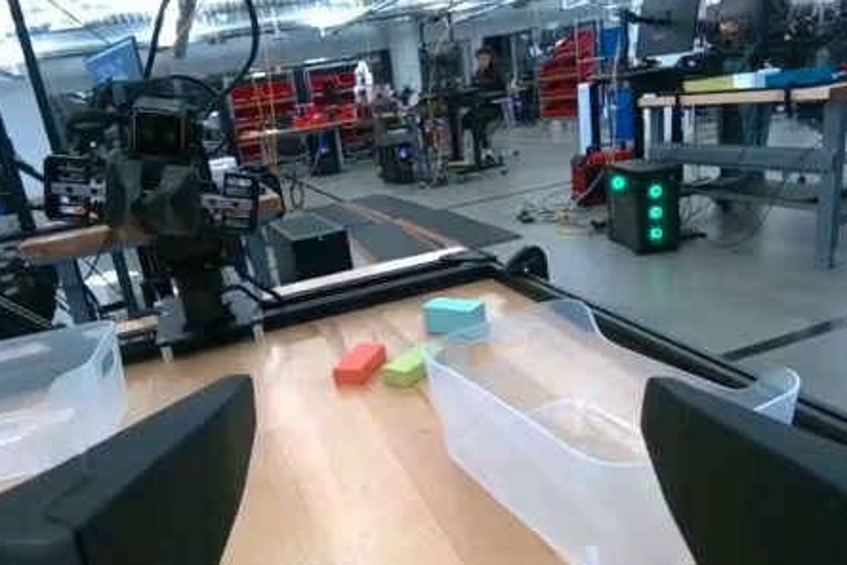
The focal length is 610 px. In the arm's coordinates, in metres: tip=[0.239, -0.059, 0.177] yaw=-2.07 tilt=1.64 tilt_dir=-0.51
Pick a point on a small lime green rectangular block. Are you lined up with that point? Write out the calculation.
Small lime green rectangular block: pixel (407, 367)
Spot straight below the gripper: below the picture
Offset right in the picture ≈ -0.016 m
Offset up in the picture ≈ 0.414 m
Picture right, in the arm's axes = (cos(yaw), sin(yaw)) = (cos(-2.07), sin(-2.07)) = (-0.479, -0.878)
Picture up, in the arm's axes = (-sin(yaw), cos(yaw)) = (0.878, -0.479)
Move = offset right × picture right + offset up × picture up = -0.016 × (-0.479, -0.878) + 0.414 × (0.878, -0.479) = (0.371, -0.184) m
Goal = tip + move = (0.239, -0.059) + (0.371, -0.184) = (0.610, -0.243) m
Distance to move = √(0.371² + (-0.184)²) = 0.414 m
Lined up (within 0.02 m)? 0.414 ≥ 0.02, so no
